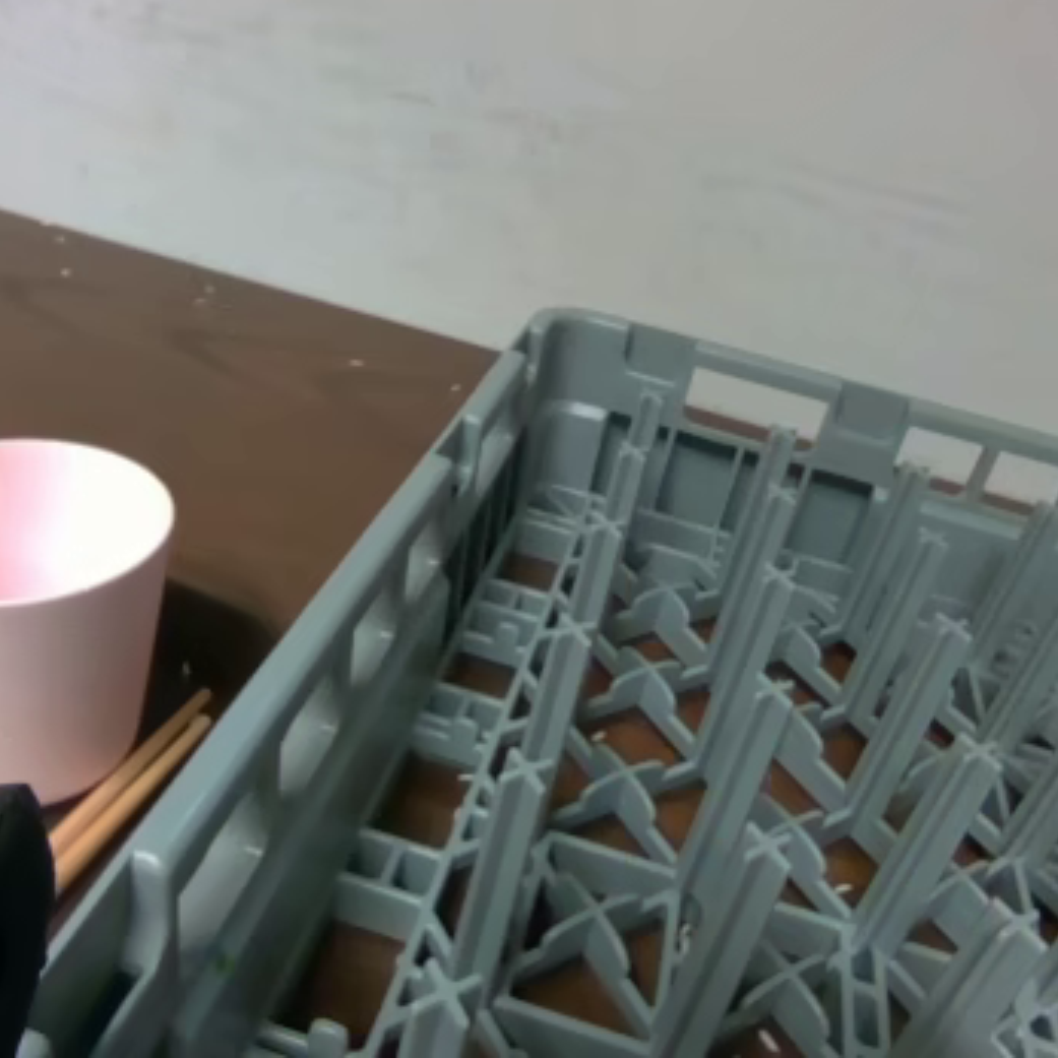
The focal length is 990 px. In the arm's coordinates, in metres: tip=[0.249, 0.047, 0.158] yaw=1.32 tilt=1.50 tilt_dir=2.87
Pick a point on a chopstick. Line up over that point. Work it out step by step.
Chopstick: pixel (77, 839)
Going straight down, the gripper lands: below the image
Offset right in the image: about -0.109 m
Offset up in the image: about 0.125 m
Image right, in the arm's axes = (cos(yaw), sin(yaw)) = (cos(1.32), sin(1.32)) = (0.248, 0.969)
Image up, in the arm's axes = (-sin(yaw), cos(yaw)) = (-0.969, 0.248)
Move = offset right * image right + offset up * image up = -0.109 * (0.248, 0.969) + 0.125 * (-0.969, 0.248) = (-0.148, -0.075) m
Goal = tip + move = (0.249, 0.047) + (-0.148, -0.075) = (0.101, -0.028) m
Length of the move = sqrt((-0.148)^2 + (-0.075)^2) = 0.166 m
Lined up already (within 0.02 m)? 0.166 >= 0.02, so no
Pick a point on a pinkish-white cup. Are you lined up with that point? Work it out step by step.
Pinkish-white cup: pixel (4, 538)
Going straight down, the gripper lands: below the image
Offset right in the image: about -0.149 m
Offset up in the image: about 0.179 m
Image right, in the arm's axes = (cos(yaw), sin(yaw)) = (cos(1.32), sin(1.32)) = (0.248, 0.969)
Image up, in the arm's axes = (-sin(yaw), cos(yaw)) = (-0.969, 0.248)
Move = offset right * image right + offset up * image up = -0.149 * (0.248, 0.969) + 0.179 * (-0.969, 0.248) = (-0.210, -0.100) m
Goal = tip + move = (0.249, 0.047) + (-0.210, -0.100) = (0.039, -0.053) m
Length of the move = sqrt((-0.210)^2 + (-0.100)^2) = 0.233 m
Lined up (within 0.02 m)? 0.233 >= 0.02, so no
